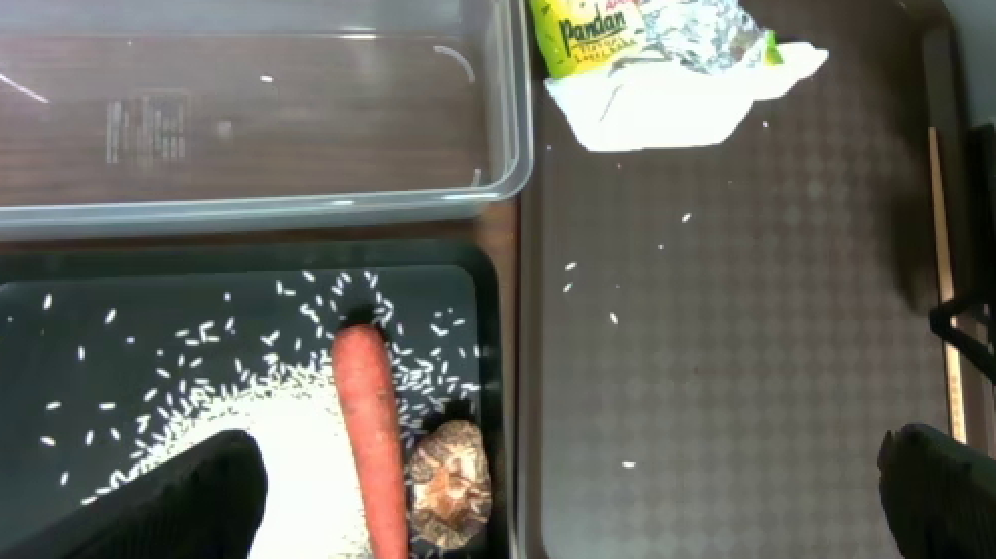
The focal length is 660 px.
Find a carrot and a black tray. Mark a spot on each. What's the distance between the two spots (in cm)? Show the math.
Carrot: pixel (361, 360), depth: about 33.1 cm
Black tray: pixel (715, 405), depth: about 38.9 cm
Offset in the image plane: about 19.6 cm
Depth offset = 38.9 - 33.1 = 5.8 cm
Straight-line distance = sqrt(offset in the image plane^2 + depth offset^2) = sqrt(19.6^2 + 5.8^2) = 20.4 cm
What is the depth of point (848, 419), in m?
0.404
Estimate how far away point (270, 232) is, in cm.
35.4
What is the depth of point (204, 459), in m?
0.081
